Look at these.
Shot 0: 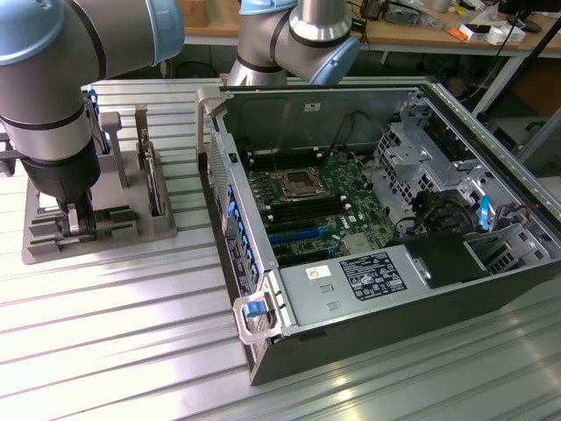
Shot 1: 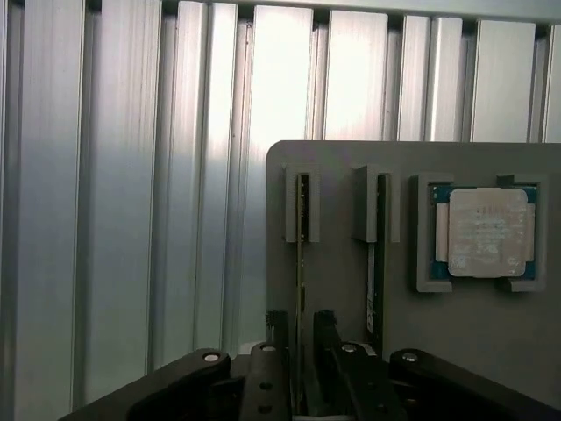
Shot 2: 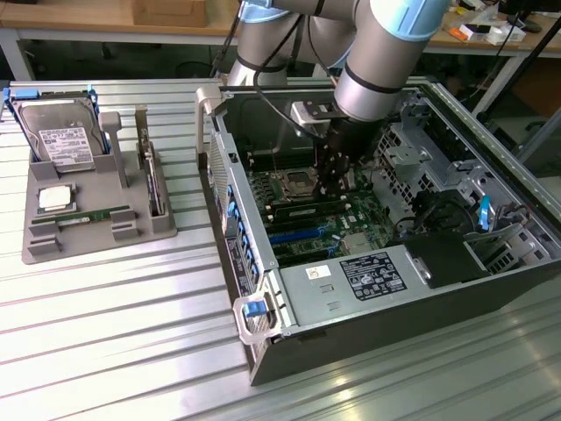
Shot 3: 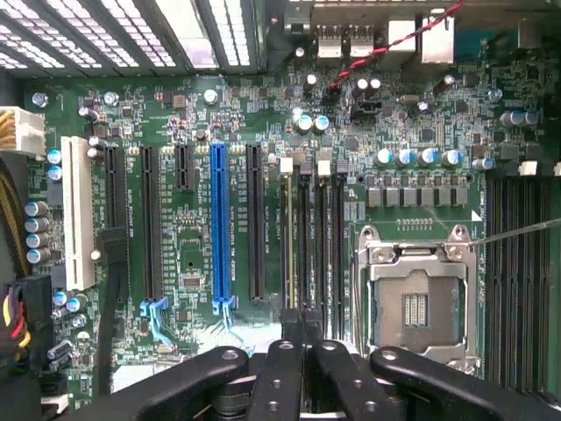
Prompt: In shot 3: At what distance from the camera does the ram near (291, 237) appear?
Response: 20.6 cm

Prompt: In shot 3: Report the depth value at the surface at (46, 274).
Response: 20.4 cm

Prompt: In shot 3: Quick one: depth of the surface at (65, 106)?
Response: 20.2 cm

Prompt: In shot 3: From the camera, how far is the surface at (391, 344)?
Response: 20.8 cm

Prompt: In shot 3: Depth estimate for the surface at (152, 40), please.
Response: 16.1 cm

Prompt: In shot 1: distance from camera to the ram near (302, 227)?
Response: 15.7 cm

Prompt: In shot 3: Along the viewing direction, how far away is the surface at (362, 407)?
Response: 7.5 cm

